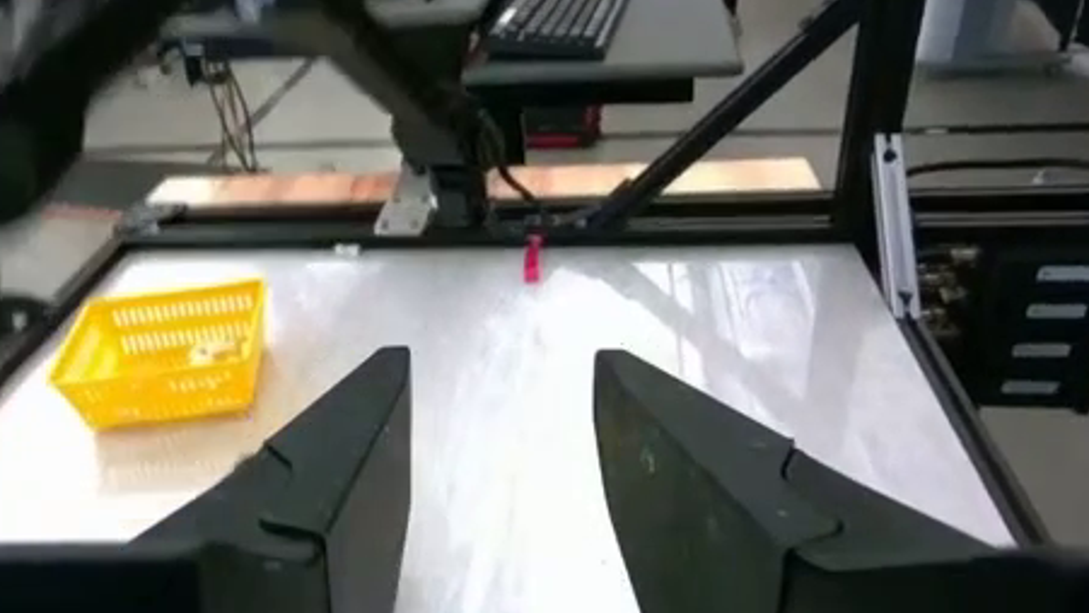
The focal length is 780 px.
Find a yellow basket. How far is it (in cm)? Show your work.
Position in the image: (146, 384)
Edges: (55, 371), (261, 343)
Apparent size = √((261 - 55)² + (371 - 343)²) = 208 px
Physical size ≈ 15.6 cm
Depth = focal length × physical size / apparent size = 780 × 15.6 / 208 = 58.5 cm
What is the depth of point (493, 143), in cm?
74.0
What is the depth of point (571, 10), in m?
1.11
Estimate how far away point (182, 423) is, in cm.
59.6
